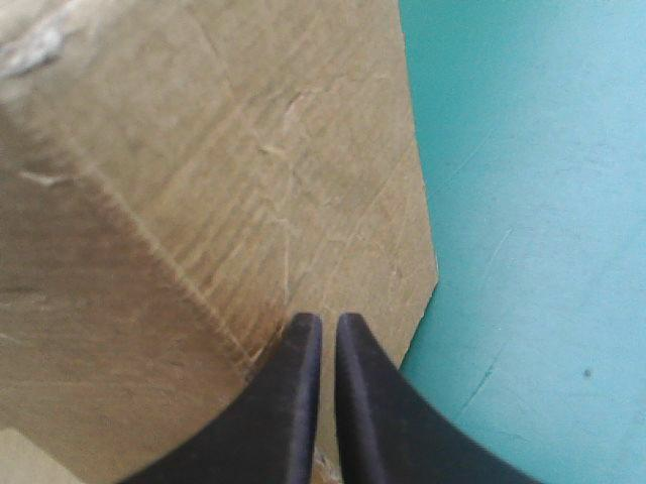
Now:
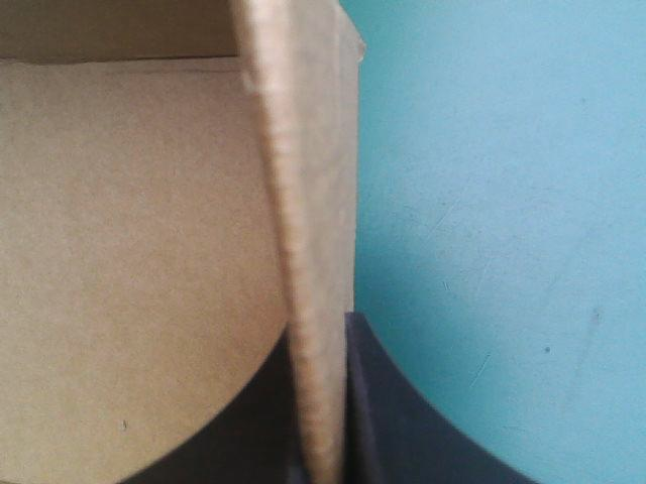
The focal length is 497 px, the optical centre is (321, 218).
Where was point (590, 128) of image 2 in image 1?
out of view
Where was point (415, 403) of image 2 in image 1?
on the gripper
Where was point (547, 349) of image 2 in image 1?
[587, 373]
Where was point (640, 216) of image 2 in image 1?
out of view
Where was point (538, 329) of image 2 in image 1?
[576, 339]
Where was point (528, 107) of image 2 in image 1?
[581, 45]
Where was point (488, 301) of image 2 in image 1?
[499, 292]
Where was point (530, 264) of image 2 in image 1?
[570, 243]
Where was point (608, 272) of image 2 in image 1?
out of view
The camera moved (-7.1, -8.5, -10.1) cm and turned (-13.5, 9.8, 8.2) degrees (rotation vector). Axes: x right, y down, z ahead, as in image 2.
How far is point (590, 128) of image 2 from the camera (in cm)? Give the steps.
Match in image 1: out of view, so can't triangulate
Depth ≈ 33.1 cm
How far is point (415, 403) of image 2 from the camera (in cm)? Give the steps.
Match in image 1: it moves with the camera, so can't triangulate
Depth ≈ 8.1 cm
